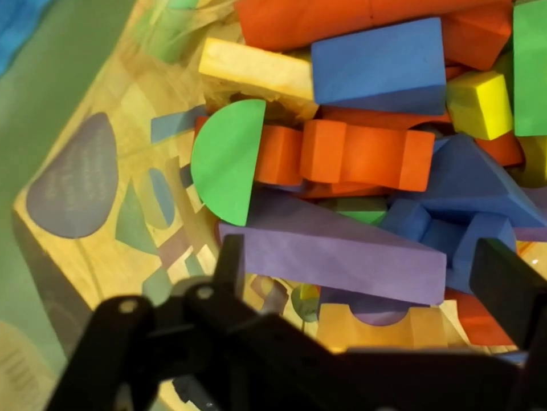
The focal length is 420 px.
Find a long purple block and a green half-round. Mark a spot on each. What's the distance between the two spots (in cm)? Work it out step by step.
Long purple block: at (341, 265), depth ≈ 27.1 cm
Green half-round: at (229, 162), depth ≈ 26.0 cm
Offset in the image plane ≈ 9.6 cm
Depth offset = 27.1 − 26.0 = 1.1 cm
Distance = √(offset in the image plane² + depth offset²) = √(9.6² + 1.1²) = 9.7 cm
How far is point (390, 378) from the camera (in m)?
0.084
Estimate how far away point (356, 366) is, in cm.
8.5
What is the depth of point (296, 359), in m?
0.083
